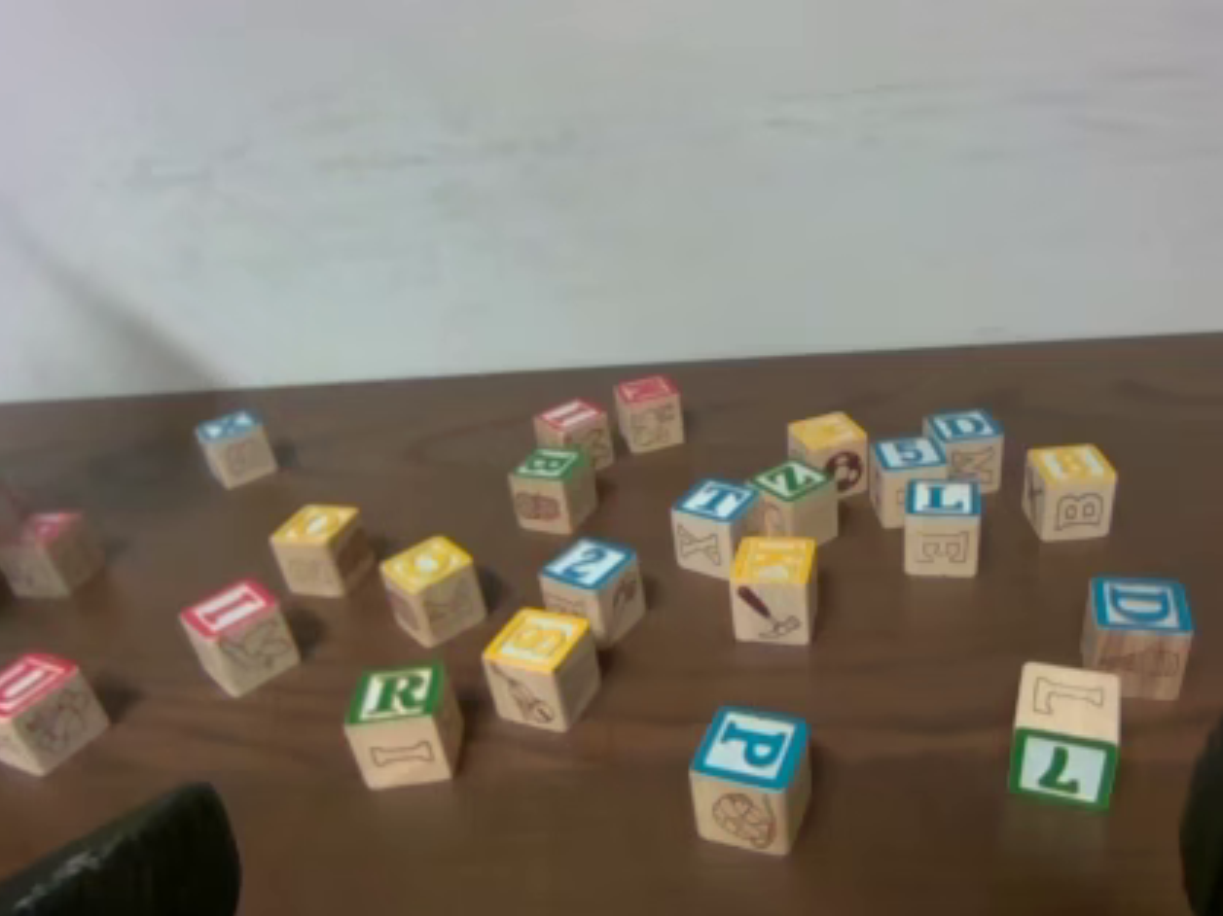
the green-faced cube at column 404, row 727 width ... 0.04 m
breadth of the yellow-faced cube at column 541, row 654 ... 0.04 m
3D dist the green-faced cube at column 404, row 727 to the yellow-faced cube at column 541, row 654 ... 0.05 m
